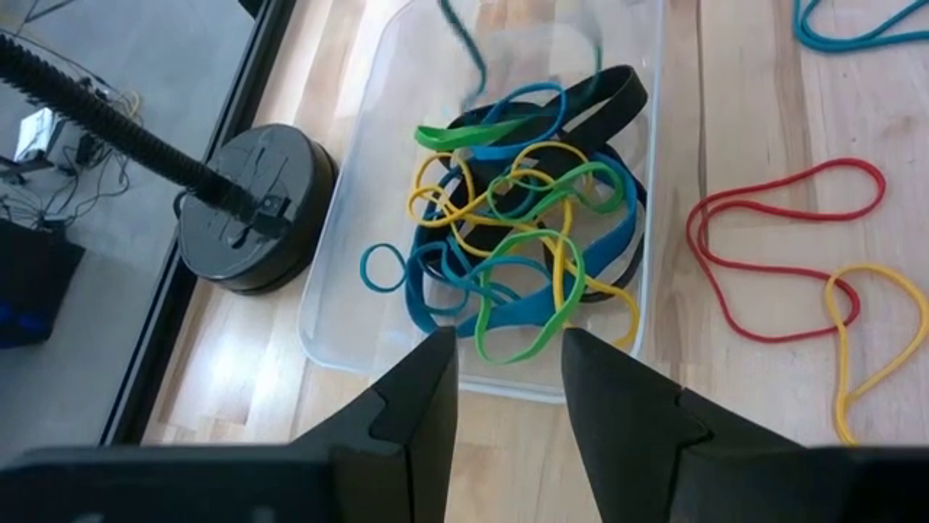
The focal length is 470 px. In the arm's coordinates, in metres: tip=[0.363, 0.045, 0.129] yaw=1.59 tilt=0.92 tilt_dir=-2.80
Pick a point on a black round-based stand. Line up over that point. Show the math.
Black round-based stand: pixel (250, 259)
Going straight down, the gripper lands at: (600, 432)
Offset right in the picture ≈ -0.202 m
Offset up in the picture ≈ 0.116 m
Picture right, in the arm's axes = (cos(yaw), sin(yaw)) = (cos(1.59), sin(1.59)) = (-0.019, 1.000)
Picture up, in the arm's axes = (-sin(yaw), cos(yaw)) = (-1.000, -0.019)
Move = offset right × picture right + offset up × picture up = -0.202 × (-0.019, 1.000) + 0.116 × (-1.000, -0.019) = (-0.112, -0.204) m
Goal = tip + move = (0.363, 0.045) + (-0.112, -0.204) = (0.251, -0.159) m
Length of the move = √((-0.112)² + (-0.204)²) = 0.233 m
Lined up before the move (within 0.02 m)? 0.233 ≥ 0.02, so no
